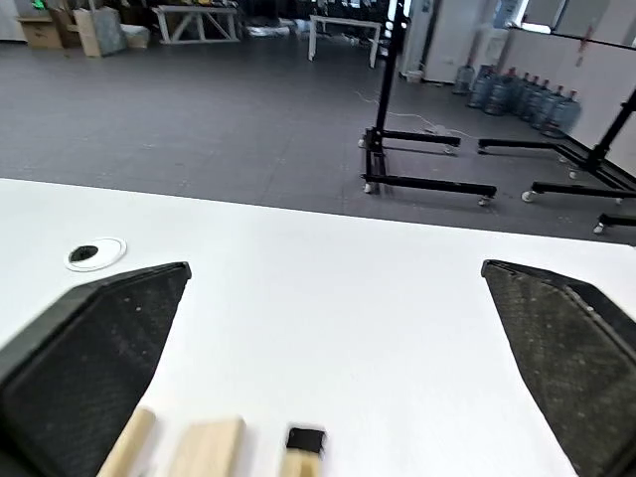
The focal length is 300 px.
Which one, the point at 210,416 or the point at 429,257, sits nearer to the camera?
the point at 210,416

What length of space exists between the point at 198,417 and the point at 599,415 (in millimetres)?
235

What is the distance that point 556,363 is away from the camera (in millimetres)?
66

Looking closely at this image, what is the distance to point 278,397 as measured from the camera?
0.773ft

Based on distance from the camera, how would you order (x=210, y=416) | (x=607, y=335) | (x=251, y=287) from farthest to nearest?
(x=251, y=287) → (x=210, y=416) → (x=607, y=335)

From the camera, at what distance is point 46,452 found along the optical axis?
46 millimetres

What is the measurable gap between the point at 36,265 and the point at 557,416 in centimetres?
43.9

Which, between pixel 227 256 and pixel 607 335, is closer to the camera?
pixel 607 335

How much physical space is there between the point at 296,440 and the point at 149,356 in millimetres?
167

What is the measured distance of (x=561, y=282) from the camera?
0.227ft

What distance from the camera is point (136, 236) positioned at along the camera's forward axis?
36.7 cm

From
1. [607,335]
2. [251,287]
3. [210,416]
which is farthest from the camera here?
[251,287]

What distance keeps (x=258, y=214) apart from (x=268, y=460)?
297mm

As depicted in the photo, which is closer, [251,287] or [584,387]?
[584,387]

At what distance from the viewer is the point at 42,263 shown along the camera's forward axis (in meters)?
0.321

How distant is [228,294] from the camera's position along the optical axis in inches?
12.17

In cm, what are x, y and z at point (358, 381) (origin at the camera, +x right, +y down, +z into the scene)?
(2.6, 10.5, 25.1)

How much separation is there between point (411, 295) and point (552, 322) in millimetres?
265

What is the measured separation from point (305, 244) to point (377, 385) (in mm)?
188

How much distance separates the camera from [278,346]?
26.9cm

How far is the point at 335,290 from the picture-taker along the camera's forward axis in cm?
32.4

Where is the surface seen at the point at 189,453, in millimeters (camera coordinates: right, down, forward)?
(-84, 121, 184)

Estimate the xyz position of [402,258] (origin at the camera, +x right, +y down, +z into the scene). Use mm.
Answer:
(95, 5, 373)
